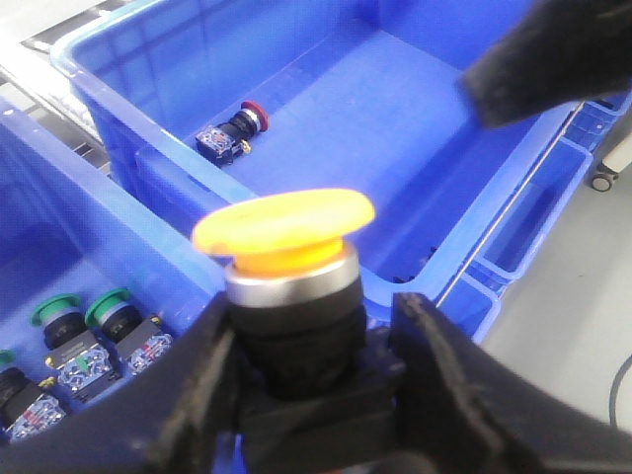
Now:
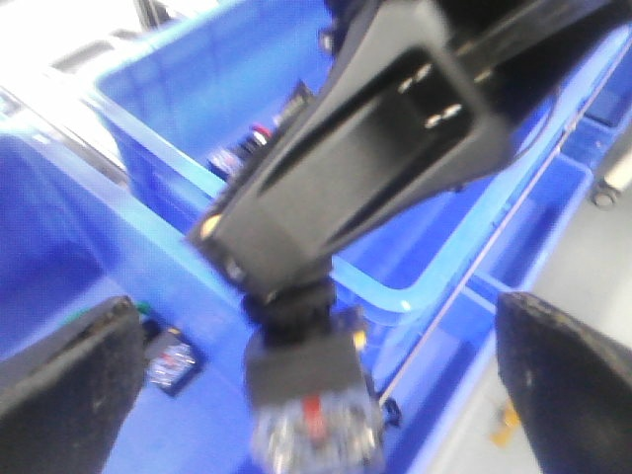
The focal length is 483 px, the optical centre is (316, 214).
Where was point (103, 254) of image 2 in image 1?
[79, 237]
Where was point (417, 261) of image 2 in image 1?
[415, 247]
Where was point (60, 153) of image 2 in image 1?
[32, 130]
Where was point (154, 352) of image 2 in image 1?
[135, 342]
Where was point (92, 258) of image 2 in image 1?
[68, 240]
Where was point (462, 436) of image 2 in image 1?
hidden
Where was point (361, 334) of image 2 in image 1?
moved
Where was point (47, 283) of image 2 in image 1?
[24, 267]
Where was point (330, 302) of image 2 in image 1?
moved
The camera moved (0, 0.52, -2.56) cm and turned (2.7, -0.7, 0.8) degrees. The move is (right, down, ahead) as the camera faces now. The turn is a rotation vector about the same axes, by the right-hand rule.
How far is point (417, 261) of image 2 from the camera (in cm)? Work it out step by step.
In image 1: (415, 247)
Lens distortion: small
With the camera's turn undone = (415, 247) rotated by (-2.7, 0.7, -0.8) degrees = (422, 269)
Parallax in y = 269 - 261 = 8 px, too small to triangulate
Estimated depth ≈ 50.0 cm
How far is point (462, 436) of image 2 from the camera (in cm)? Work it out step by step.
In image 1: hidden, so can't triangulate
Estimated depth ≈ 110.4 cm
